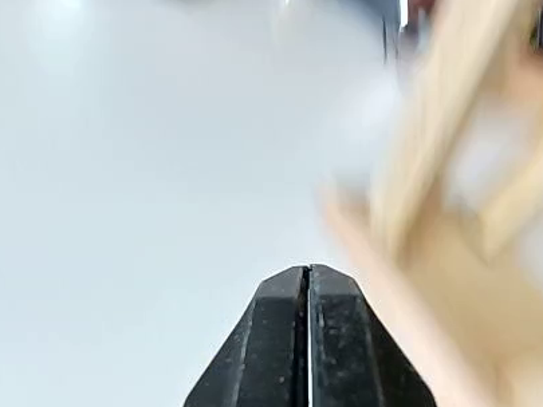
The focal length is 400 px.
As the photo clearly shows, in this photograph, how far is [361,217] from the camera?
28.9cm

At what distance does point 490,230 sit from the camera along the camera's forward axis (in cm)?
30.8

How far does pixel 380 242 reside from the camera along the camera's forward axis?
267mm

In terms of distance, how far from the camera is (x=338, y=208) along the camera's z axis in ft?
0.998

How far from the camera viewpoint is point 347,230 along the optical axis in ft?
0.929

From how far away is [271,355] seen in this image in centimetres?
6.3
